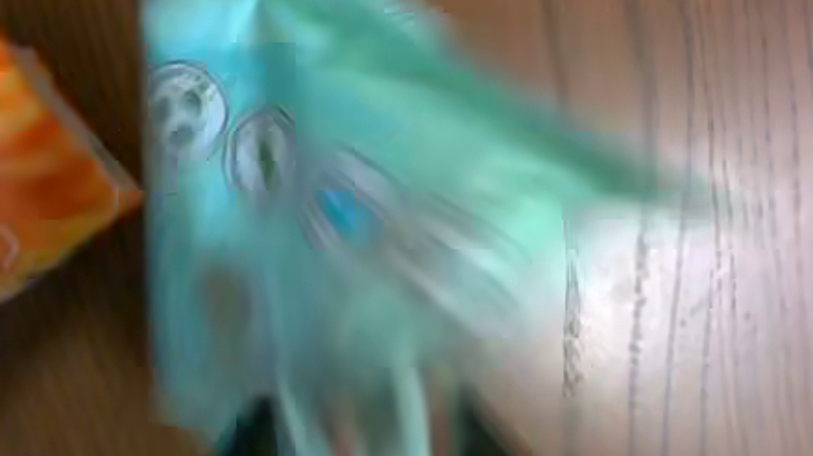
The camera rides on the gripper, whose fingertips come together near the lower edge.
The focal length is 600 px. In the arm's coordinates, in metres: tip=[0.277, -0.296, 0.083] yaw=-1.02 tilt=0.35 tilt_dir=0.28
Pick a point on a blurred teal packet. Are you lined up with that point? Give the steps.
Blurred teal packet: pixel (320, 211)
Spot straight below the gripper: (322, 316)
Offset right in the image ≈ -0.001 m
Offset up in the image ≈ 0.032 m
Image right, in the arm's axes = (cos(yaw), sin(yaw)) = (cos(-1.02), sin(-1.02)) = (0.523, -0.852)
Image up, in the arm's axes = (-sin(yaw), cos(yaw)) = (0.852, 0.523)
Move = offset right · image right + offset up · image up = -0.001 · (0.523, -0.852) + 0.032 · (0.852, 0.523) = (0.027, 0.018) m
New position = tip + move = (0.277, -0.296) + (0.027, 0.018) = (0.304, -0.278) m
Length of the move = √(0.027² + 0.018²) = 0.032 m
Lined up (within 0.02 m)? 0.032 ≥ 0.02, so no
